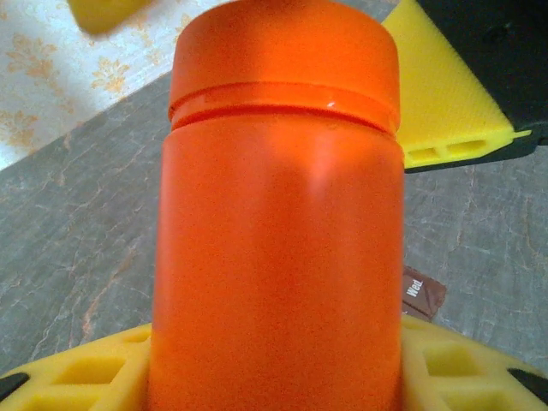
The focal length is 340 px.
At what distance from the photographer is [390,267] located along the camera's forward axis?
63 mm

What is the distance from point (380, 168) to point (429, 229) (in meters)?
0.279

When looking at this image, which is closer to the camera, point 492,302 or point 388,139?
point 388,139

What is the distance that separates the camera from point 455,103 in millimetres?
94

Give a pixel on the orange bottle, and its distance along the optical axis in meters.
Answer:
[282, 257], 0.056 meters

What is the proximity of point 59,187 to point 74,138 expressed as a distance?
3.59 inches

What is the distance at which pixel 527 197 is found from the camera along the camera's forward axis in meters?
0.316

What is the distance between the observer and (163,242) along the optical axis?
65mm

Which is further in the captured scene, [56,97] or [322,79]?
[56,97]

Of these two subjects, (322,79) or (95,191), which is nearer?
(322,79)

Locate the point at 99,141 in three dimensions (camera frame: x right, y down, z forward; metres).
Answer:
(-0.226, -0.086, 0.445)

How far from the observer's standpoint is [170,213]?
0.208 feet

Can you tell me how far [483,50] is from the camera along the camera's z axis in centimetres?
9.3

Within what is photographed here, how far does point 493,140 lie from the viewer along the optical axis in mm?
91

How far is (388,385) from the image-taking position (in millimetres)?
62

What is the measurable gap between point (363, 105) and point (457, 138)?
0.047 meters

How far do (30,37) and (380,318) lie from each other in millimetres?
496

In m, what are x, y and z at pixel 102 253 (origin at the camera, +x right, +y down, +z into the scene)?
(-0.167, 0.048, 0.335)
